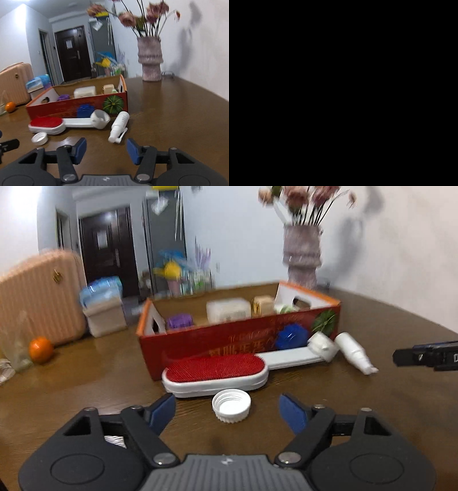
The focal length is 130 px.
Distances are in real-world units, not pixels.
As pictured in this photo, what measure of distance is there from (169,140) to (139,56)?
1.620 ft

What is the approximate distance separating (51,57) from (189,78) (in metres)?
4.24

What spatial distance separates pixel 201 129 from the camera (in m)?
0.23

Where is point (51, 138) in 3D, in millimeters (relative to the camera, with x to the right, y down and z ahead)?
(-159, 111, 273)

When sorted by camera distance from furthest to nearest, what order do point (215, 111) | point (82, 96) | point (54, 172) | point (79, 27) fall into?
point (79, 27)
point (82, 96)
point (215, 111)
point (54, 172)

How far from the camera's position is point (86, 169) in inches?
7.17

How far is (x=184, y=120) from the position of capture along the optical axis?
280 mm

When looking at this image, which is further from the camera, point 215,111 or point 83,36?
point 83,36

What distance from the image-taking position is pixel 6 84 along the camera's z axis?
0.52 m

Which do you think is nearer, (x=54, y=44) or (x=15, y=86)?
(x=15, y=86)

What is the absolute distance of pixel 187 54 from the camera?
0.56 meters

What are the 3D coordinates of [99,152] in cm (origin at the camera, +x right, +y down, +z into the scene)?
(-2.9, 11.3, 22.0)

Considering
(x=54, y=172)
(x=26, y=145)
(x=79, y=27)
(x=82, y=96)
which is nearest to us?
(x=54, y=172)

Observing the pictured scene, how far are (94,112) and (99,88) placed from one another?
0.857 feet

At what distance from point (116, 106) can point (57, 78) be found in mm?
4317

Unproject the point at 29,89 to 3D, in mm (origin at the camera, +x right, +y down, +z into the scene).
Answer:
(-447, -31, 555)

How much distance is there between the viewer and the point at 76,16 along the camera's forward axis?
13.014 ft

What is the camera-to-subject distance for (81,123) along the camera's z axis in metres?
0.29

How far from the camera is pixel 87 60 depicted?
459.1cm

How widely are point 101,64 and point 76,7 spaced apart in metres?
2.57

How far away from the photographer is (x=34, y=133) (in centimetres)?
29.9

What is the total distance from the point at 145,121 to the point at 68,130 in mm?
199
